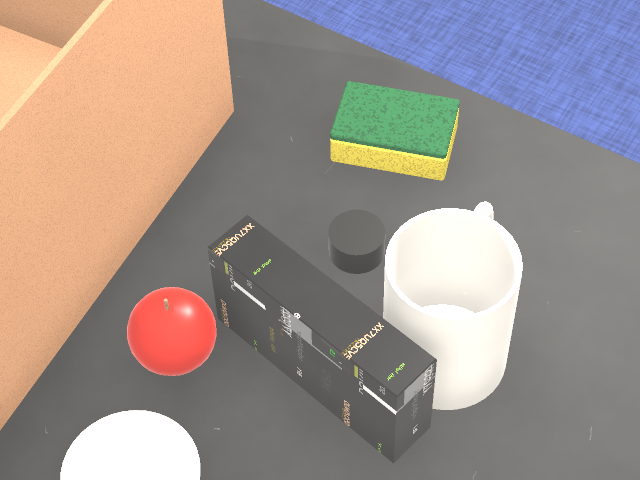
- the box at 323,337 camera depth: 83 cm
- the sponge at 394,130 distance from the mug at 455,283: 14 cm
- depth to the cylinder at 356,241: 95 cm
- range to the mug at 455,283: 92 cm
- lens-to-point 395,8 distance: 244 cm
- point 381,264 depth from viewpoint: 97 cm
